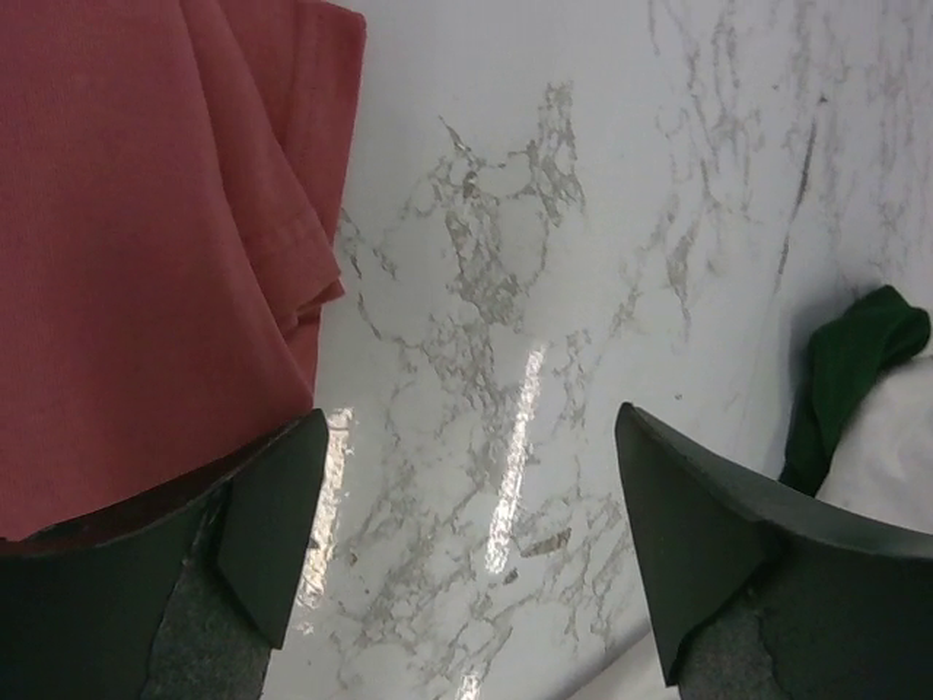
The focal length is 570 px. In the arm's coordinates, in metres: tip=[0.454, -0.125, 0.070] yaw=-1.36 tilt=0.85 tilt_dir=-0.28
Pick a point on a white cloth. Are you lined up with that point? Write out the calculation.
White cloth: pixel (879, 480)
Where the gripper would land if lowered straight down: (391, 383)
Error right in the picture: about 0.265 m
Error up in the picture: about -0.076 m
Picture right, in the arm's axes = (cos(yaw), sin(yaw)) = (cos(-1.36), sin(-1.36)) = (0.209, -0.978)
Picture up, in the arm's axes = (-sin(yaw), cos(yaw)) = (0.978, 0.209)
Move = error right * picture right + error up * picture up = 0.265 * (0.209, -0.978) + (-0.076) * (0.978, 0.209) = (-0.019, -0.275) m
Target = tip + move = (0.454, -0.125) + (-0.019, -0.275) = (0.435, -0.400) m
Length of the move = sqrt((-0.019)^2 + (-0.275)^2) = 0.276 m
Lined up (within 0.02 m)? 0.276 >= 0.02, so no
